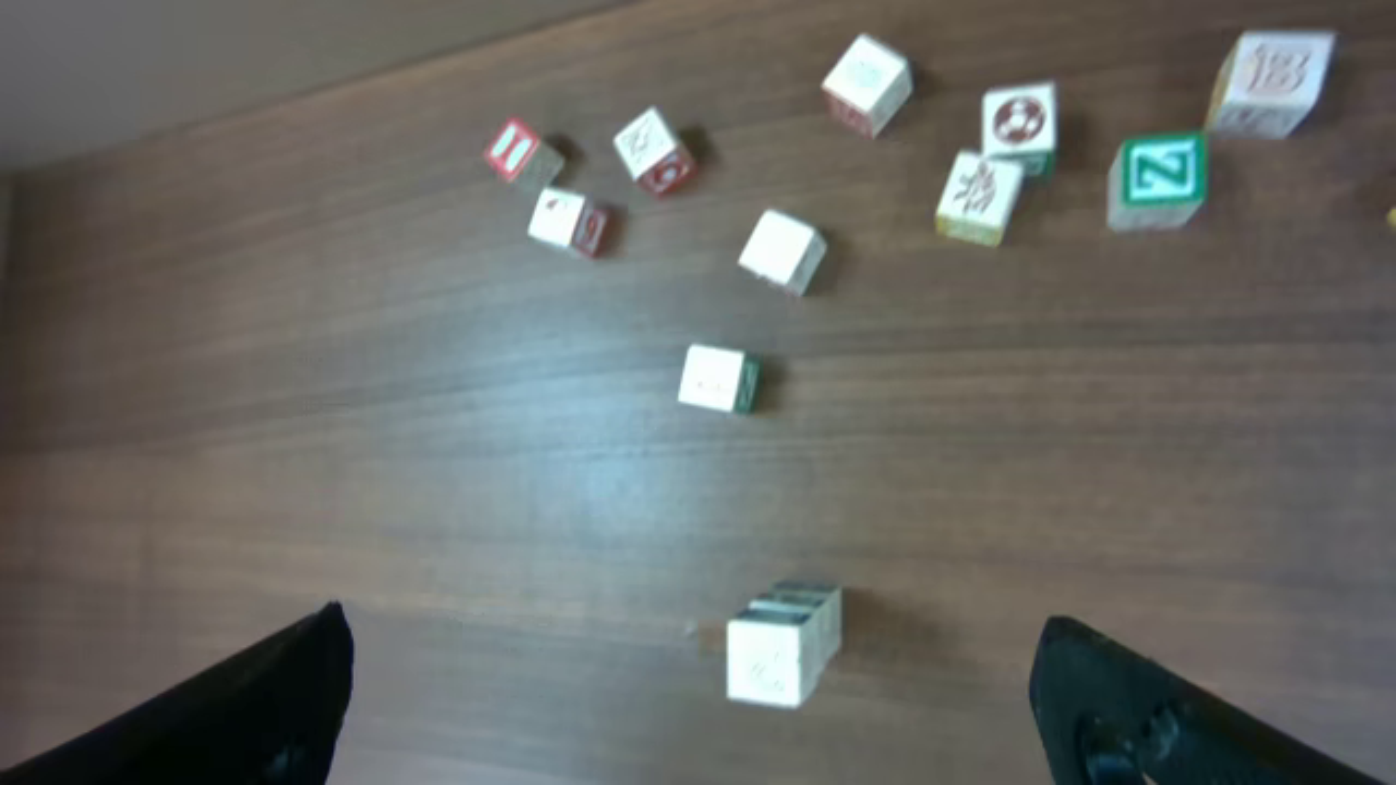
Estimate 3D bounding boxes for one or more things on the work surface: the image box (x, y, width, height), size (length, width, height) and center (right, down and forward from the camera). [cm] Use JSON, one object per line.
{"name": "white toy block", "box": [1206, 31, 129, 109], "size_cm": [3.6, 3.5, 2.9], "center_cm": [23.8, -12.7, 30.0]}
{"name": "white toy block", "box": [1108, 133, 100, 98], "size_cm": [3.3, 3.2, 3.0], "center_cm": [20.0, -9.0, 31.0]}
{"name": "white toy block", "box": [982, 81, 76, 96], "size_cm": [3.4, 3.0, 3.0], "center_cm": [15.1, -12.1, 33.3]}
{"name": "white toy block", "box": [936, 150, 89, 96], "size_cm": [3.3, 3.1, 2.9], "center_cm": [13.4, -8.9, 33.6]}
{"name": "white toy block", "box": [822, 35, 90, 102], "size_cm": [3.6, 3.3, 2.9], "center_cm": [8.8, -15.4, 36.1]}
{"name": "white toy block", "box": [739, 209, 88, 85], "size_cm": [3.4, 3.3, 2.9], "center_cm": [4.6, -7.1, 36.7]}
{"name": "white toy block", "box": [678, 345, 81, 67], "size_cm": [3.4, 3.1, 3.0], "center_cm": [1.4, -0.5, 37.2]}
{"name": "white toy block", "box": [613, 107, 83, 89], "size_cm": [3.4, 3.1, 3.0], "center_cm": [-2.2, -13.4, 40.1]}
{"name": "white toy block", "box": [528, 188, 83, 69], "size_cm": [3.6, 3.2, 2.9], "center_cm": [-7.3, -9.8, 41.7]}
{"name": "white toy block", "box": [484, 118, 81, 72], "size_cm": [3.4, 3.2, 2.9], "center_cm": [-10.4, -14.2, 43.4]}

